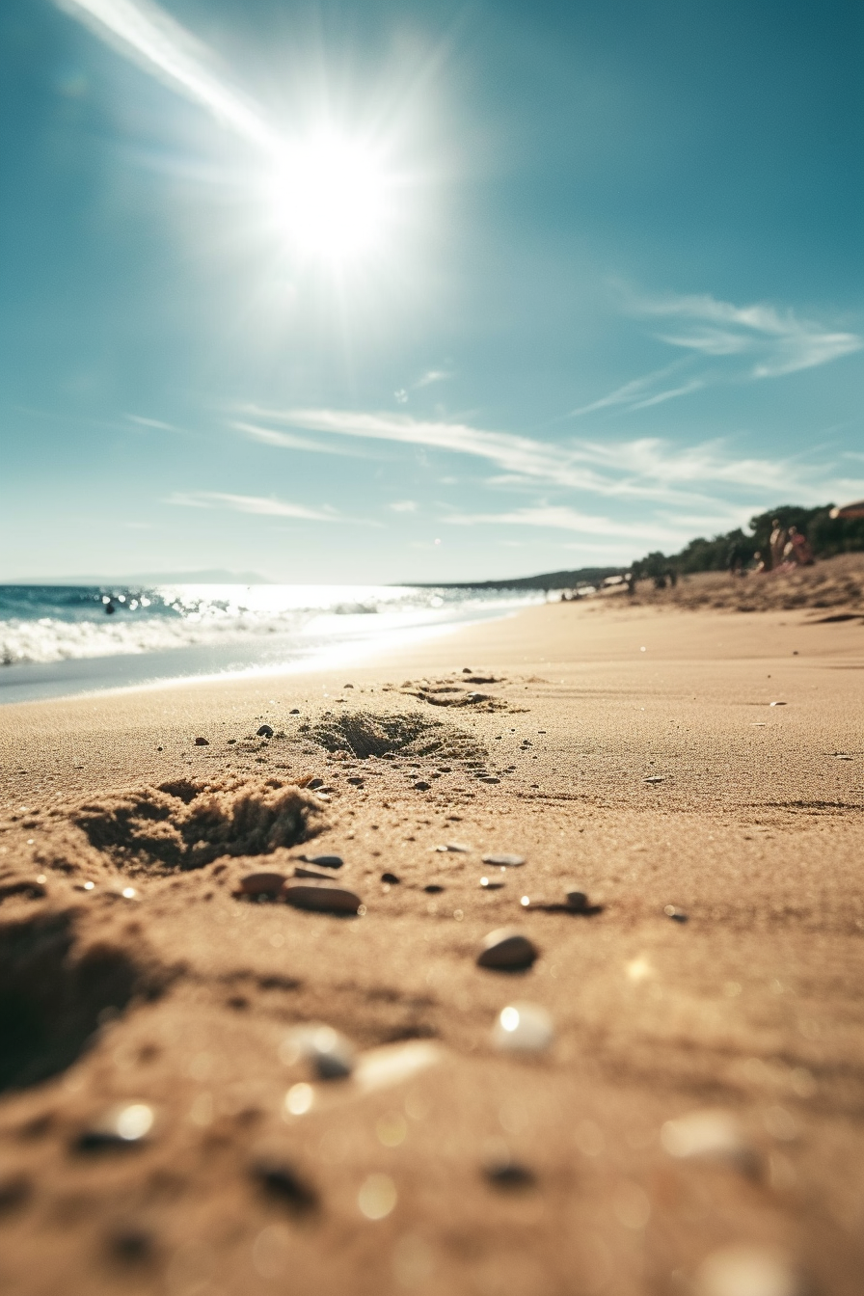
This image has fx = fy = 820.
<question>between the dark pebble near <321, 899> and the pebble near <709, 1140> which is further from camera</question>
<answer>The dark pebble is deeper.</answer>
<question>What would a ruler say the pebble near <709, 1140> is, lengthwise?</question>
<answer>I'd put the pebble near <709, 1140> at 0.026 meters.</answer>
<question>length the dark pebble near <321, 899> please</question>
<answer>It comes to about 0.034 meters.</answer>
